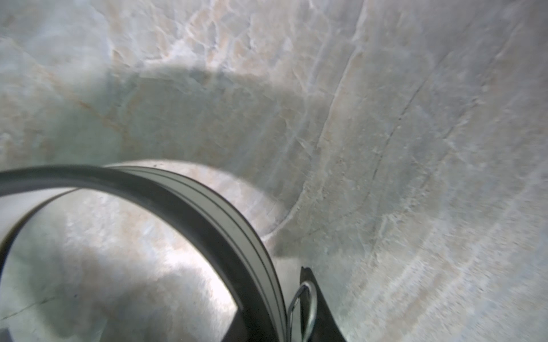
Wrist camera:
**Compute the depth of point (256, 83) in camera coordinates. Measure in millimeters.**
93

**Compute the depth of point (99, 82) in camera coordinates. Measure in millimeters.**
95

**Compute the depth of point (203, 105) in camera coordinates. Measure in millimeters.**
95

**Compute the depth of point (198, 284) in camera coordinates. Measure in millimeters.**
110

